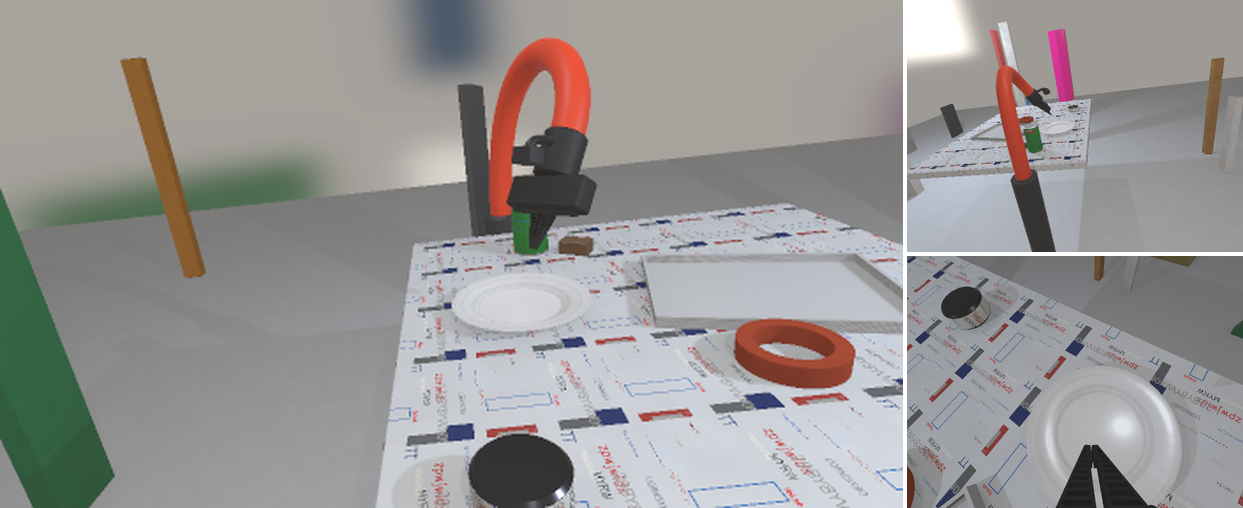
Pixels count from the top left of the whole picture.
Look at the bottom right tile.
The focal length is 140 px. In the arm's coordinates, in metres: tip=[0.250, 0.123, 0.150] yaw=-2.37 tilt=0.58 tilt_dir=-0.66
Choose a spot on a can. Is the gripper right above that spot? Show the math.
Can: at (965, 308)
Going straight down, the gripper lands at: (1090, 447)
Error right in the picture ≈ -0.228 m
Error up in the picture ≈ 0.254 m
Picture right, in the arm's axes = (cos(yaw), sin(yaw)) = (cos(-2.37), sin(-2.37)) = (-0.717, -0.697)
Picture up, in the arm's axes = (-sin(yaw), cos(yaw)) = (0.697, -0.717)
Move = error right × picture right + error up × picture up = -0.228 × (-0.717, -0.697) + 0.254 × (0.697, -0.717) = (0.341, -0.023) m
Goal = tip + move = (0.250, 0.123) + (0.341, -0.023) = (0.591, 0.100) m
Distance to move = √(0.341² + (-0.023)²) = 0.342 m
Lined up (within 0.02 m)? 0.342 ≥ 0.02, so no
